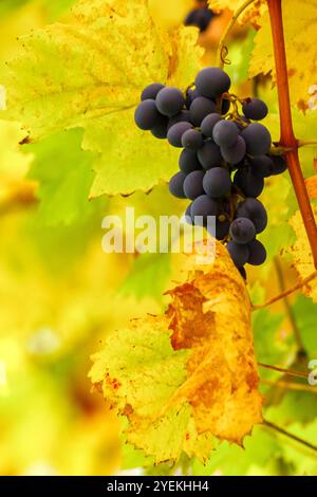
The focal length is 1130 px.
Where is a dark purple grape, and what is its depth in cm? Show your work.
Pixel: (212, 83)
Edge pixels: (194, 81), (230, 83)
Span in pixels = √((230 - 194)² + (83 - 81)²) = 36 px
Physical span ≈ 1.6 cm
Distance from the camera = focal length × physical span / span in pixels = 1130 × 1.6 / 36 = 50.2 cm
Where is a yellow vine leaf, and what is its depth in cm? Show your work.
Pixel: (187, 365)
Edge pixels: (153, 456), (227, 255)
Span in pixels = √((227 - 153)² + (456 - 255)²) = 214 px
Physical span ≈ 8.7 cm
Distance from the camera = focal length × physical span / span in pixels = 1130 × 8.7 / 214 = 45.9 cm
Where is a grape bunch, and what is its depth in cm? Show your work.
Pixel: (218, 158)
Edge pixels: (188, 90), (260, 263)
Span in pixels = √((260 - 188)² + (263 - 90)²) = 187 px
Physical span ≈ 8.4 cm
Distance from the camera = focal length × physical span / span in pixels = 1130 × 8.4 / 187 = 50.8 cm
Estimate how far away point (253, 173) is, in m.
0.50
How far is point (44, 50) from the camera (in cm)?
55.7
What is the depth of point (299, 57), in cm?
57.3
